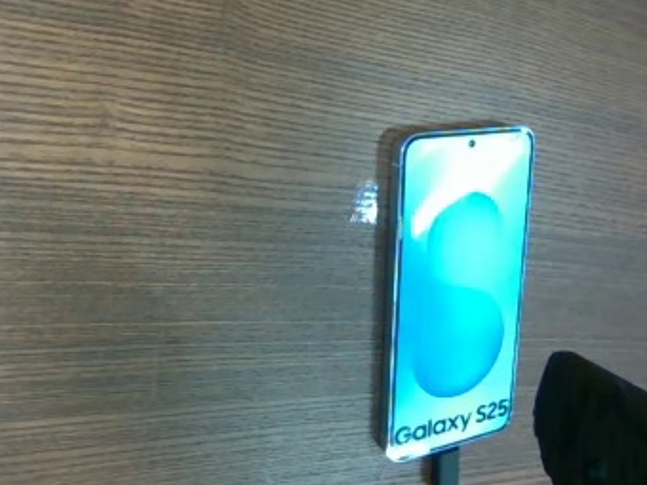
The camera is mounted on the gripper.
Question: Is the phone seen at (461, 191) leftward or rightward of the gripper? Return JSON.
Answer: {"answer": "right"}

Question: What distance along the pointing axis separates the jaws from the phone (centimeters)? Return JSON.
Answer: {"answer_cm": 15.6}

